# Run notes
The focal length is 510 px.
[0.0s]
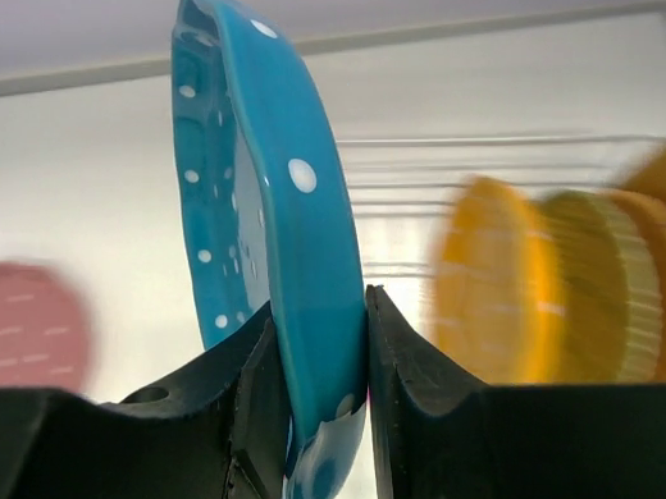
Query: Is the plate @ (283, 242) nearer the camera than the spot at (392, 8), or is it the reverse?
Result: the plate @ (283, 242)
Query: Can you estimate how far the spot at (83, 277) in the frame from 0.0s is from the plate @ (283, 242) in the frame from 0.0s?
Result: approx. 487 millimeters
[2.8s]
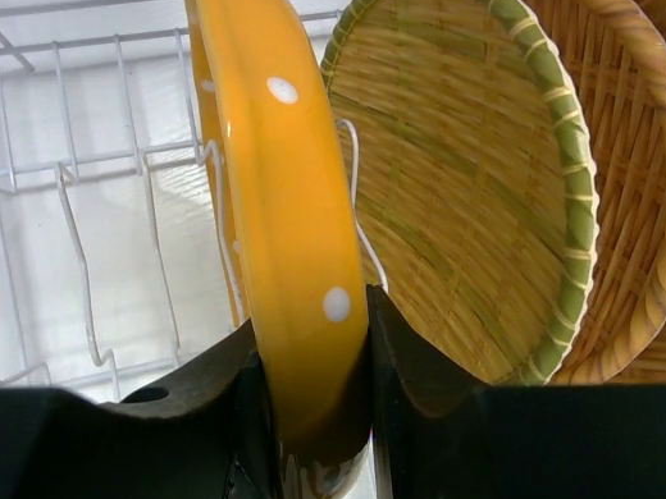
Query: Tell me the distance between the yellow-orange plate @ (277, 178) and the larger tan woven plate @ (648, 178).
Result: approx. 120 millimeters
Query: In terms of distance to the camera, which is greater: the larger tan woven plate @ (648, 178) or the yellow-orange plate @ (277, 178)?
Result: the larger tan woven plate
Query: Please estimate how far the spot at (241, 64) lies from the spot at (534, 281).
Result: approx. 102 millimeters
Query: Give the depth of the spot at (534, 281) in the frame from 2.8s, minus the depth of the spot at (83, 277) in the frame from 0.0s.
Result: -382 millimeters
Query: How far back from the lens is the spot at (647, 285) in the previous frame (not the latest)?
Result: approx. 300 millimeters
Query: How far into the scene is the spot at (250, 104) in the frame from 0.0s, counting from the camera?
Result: approx. 117 millimeters
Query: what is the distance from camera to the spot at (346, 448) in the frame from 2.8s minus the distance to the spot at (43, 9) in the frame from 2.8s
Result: approx. -171 millimeters
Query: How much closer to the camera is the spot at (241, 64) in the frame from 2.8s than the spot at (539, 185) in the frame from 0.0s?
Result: 409 millimeters
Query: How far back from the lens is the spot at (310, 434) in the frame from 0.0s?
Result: approx. 114 millimeters
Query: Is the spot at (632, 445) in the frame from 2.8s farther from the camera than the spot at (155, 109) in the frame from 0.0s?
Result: no
